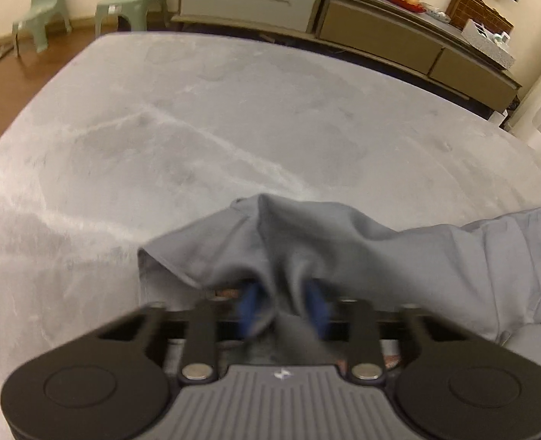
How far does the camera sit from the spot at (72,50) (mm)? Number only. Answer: 1152
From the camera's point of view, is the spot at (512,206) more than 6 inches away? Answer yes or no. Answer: Yes.
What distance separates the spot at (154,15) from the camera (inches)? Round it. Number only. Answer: 48
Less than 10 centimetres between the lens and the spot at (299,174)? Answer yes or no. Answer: No.
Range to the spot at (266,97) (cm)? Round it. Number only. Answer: 29
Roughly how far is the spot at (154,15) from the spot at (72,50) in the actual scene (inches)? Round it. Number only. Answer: 21
